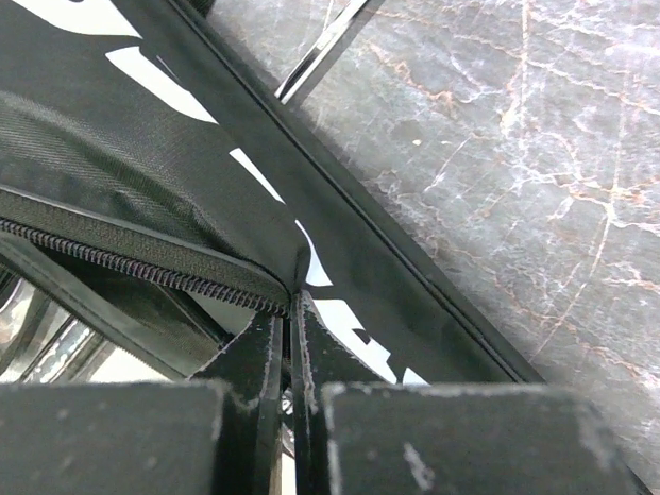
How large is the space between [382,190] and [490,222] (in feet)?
0.167

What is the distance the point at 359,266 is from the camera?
0.215 m

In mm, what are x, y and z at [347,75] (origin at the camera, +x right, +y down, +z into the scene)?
(8, -81, 217)

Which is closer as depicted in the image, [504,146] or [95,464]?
[95,464]

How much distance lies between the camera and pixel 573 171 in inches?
8.07

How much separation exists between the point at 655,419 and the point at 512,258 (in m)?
0.092

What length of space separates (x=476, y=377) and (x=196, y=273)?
0.151 metres

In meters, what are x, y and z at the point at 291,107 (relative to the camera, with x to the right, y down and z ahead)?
(-0.019, -0.069, 0.225)

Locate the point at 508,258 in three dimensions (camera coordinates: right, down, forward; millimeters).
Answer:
(80, 5, 215)

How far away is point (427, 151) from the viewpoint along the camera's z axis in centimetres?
21.5

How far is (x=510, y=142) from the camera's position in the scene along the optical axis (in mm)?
208

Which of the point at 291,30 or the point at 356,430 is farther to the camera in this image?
the point at 291,30

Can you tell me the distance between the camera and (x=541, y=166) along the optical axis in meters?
0.207

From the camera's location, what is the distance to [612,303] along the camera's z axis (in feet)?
0.686

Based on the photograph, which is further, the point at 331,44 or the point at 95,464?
the point at 331,44

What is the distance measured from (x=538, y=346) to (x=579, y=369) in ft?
0.065

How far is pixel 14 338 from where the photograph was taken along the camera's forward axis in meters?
0.277

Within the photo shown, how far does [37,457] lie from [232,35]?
0.232 m

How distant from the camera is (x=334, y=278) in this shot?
0.211 metres

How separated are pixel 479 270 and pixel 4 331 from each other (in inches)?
11.34

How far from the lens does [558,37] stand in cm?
19.9
